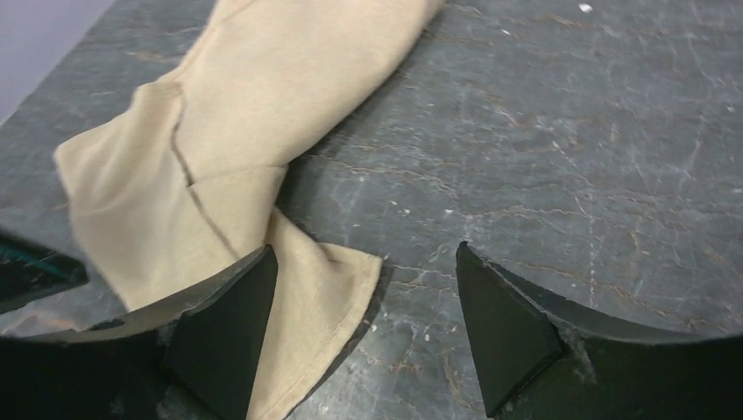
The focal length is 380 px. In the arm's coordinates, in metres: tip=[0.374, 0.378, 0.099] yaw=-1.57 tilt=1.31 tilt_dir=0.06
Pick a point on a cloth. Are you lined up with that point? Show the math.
Cloth: pixel (171, 172)
Where the gripper would land, going straight down: (401, 295)
Error right in the image: about -0.150 m
Error up in the image: about 0.084 m
Image right, in the arm's axes = (cos(yaw), sin(yaw)) = (cos(-1.57), sin(-1.57)) = (0.001, -1.000)
Image up, in the arm's axes = (-sin(yaw), cos(yaw)) = (1.000, 0.001)
Move = error right * image right + error up * image up = -0.150 * (0.001, -1.000) + 0.084 * (1.000, 0.001) = (0.084, 0.150) m
Target = tip + move = (0.374, 0.378) + (0.084, 0.150) = (0.458, 0.528) m
Length of the move = sqrt(0.084^2 + 0.150^2) = 0.172 m
Lined up (within 0.02 m)? 0.172 >= 0.02, so no
